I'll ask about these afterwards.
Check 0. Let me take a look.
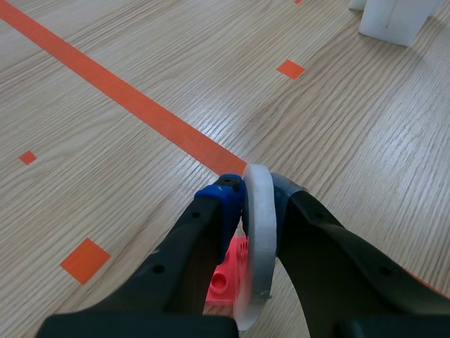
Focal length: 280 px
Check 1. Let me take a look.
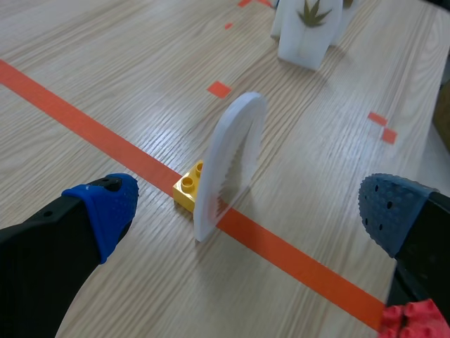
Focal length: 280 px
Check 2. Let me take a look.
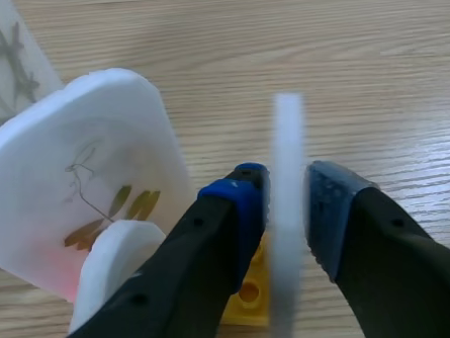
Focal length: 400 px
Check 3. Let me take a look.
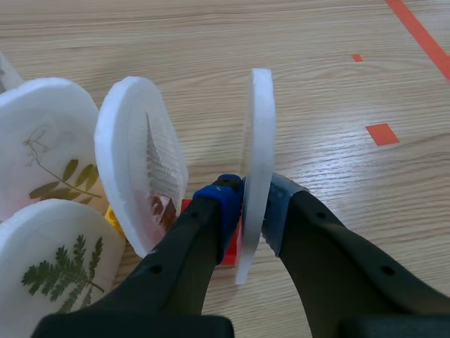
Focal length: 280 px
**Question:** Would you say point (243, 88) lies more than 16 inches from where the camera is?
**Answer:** no

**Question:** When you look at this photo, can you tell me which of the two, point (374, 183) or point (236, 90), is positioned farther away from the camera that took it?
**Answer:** point (236, 90)

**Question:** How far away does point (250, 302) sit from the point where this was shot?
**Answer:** 6.1 inches

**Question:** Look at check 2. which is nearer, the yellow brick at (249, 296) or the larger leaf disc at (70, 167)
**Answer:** the larger leaf disc

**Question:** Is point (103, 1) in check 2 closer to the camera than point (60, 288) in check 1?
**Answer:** no

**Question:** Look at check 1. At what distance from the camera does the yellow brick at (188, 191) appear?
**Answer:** 7.8 inches

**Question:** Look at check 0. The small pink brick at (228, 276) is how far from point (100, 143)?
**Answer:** 5.1 inches

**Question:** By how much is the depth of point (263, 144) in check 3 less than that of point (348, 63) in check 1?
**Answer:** 9.4 inches

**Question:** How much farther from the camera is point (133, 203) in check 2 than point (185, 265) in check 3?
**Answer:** 1.6 inches

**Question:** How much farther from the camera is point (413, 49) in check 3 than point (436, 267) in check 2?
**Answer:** 7.4 inches

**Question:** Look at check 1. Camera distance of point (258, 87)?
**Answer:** 11.6 inches

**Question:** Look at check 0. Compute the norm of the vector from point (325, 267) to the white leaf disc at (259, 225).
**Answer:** 1.1 inches

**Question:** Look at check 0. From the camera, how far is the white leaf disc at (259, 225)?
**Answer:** 4.3 inches

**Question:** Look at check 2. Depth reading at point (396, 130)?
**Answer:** 7.6 inches

